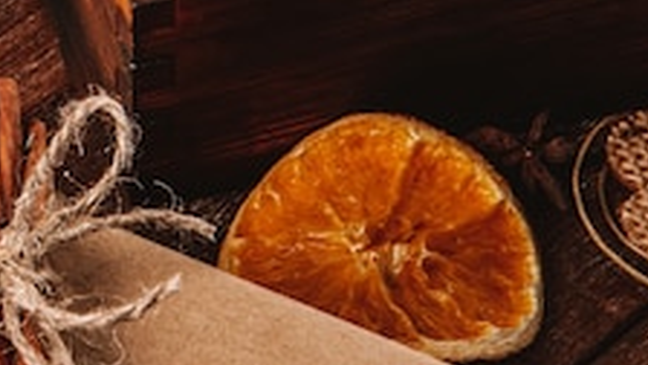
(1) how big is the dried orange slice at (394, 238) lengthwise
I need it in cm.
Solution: 5.7
